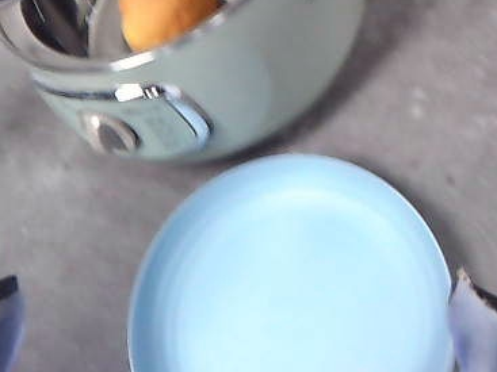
shift to point the jaws at the shallow light-blue plate seen at column 289, row 314 - Right: 3.2 centimeters, down: 14.6 centimeters.
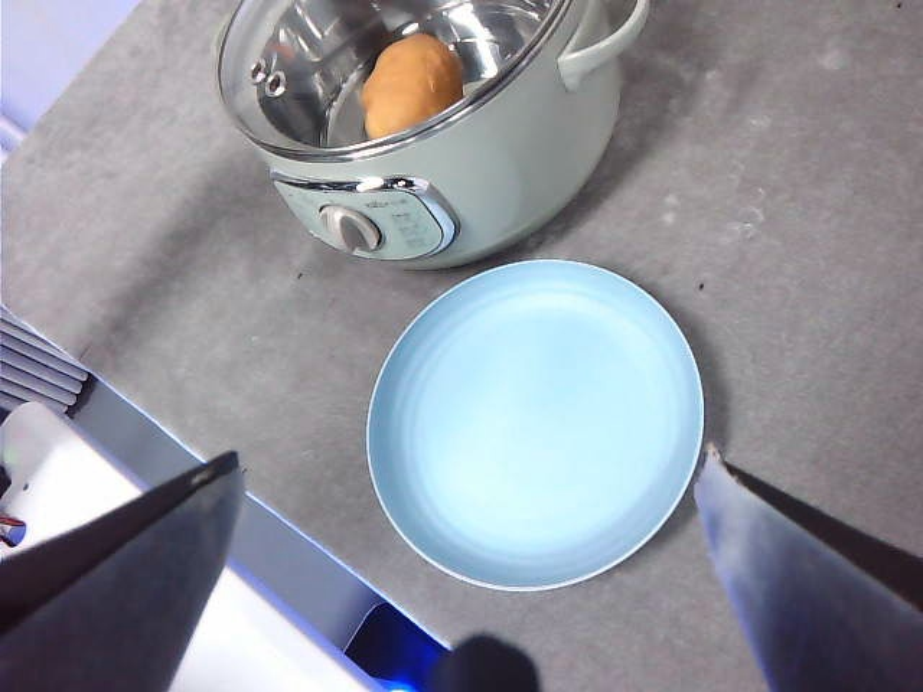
shift to point the jaws at the potato seen at column 414, row 81 - Left: 3.5 centimeters, up: 7.8 centimeters.
